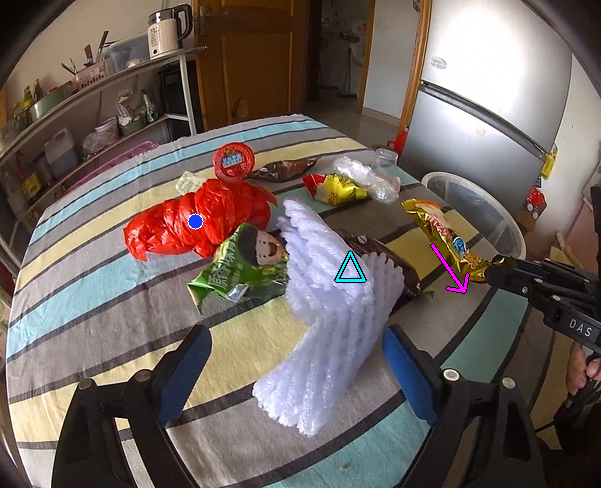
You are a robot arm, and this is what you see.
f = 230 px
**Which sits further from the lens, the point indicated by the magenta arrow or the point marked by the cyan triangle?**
The point indicated by the magenta arrow is the farther one.

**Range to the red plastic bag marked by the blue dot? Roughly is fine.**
Estimated at 6in.

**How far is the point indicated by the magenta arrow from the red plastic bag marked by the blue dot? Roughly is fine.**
The distance is about 9in.

